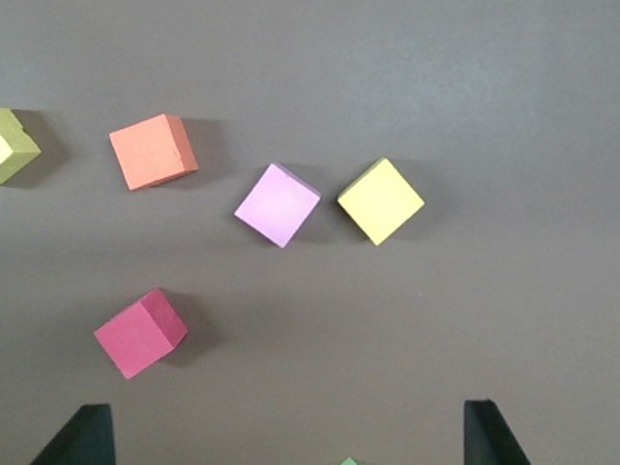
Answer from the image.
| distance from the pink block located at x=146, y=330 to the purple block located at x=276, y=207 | 0.18 m |
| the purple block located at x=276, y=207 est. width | 0.06 m |
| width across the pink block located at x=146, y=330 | 0.08 m |
